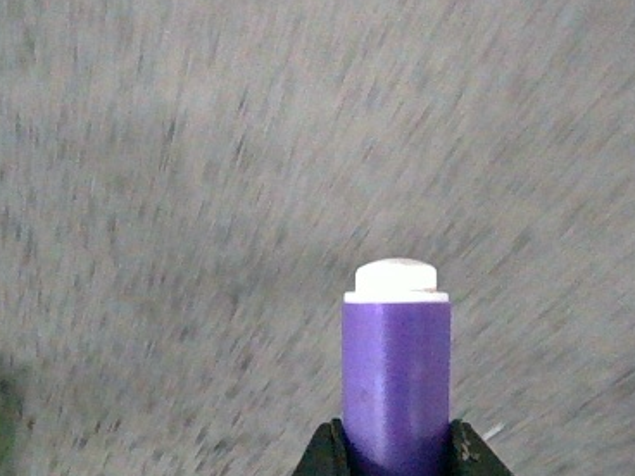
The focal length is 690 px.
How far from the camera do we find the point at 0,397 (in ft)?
0.520

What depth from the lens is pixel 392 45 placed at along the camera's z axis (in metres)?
0.199

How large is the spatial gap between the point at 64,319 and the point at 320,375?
6.3 centimetres

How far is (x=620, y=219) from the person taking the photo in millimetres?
191

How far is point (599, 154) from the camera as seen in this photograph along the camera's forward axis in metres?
0.197

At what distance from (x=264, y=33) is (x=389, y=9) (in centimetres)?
3.7

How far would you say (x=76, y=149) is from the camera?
0.588 feet

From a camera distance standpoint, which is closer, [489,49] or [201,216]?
[201,216]

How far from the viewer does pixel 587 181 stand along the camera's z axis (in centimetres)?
19.4

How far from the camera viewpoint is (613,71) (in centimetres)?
20.6

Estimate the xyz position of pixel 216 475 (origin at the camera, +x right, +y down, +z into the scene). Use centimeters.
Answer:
(-2.4, 5.6, 15.9)

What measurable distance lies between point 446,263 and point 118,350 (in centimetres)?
8.6

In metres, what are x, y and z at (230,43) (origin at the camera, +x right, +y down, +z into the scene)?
(-0.024, -0.052, 0.194)

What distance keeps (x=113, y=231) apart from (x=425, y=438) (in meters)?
0.112

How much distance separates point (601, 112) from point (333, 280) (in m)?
0.094

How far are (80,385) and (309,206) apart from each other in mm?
72

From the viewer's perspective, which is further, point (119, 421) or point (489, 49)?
point (489, 49)

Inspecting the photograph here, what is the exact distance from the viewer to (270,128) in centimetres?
18.7

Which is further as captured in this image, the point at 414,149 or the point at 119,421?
the point at 414,149

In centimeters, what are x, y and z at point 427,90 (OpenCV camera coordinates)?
(3.1, -4.1, 19.6)

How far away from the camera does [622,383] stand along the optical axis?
0.582 ft
